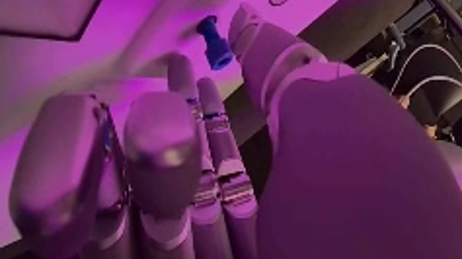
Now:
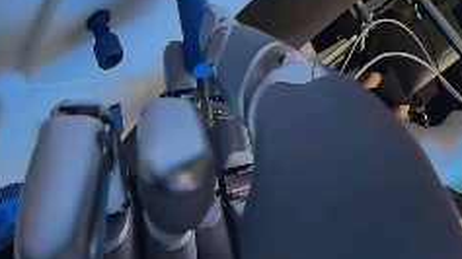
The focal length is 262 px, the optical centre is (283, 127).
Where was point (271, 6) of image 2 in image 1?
[329, 25]
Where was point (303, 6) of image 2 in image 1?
[352, 26]
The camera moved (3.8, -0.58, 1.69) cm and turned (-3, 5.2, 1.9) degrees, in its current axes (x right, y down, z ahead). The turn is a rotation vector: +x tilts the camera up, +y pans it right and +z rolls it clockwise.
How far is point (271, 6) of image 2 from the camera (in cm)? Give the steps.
In image 1: (329, 25)
Lens distortion: too large to triangulate
Depth by eye ≈ 28.4 cm
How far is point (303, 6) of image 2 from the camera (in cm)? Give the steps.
In image 1: (352, 26)
Lens distortion: too large to triangulate
Depth by eye ≈ 36.3 cm
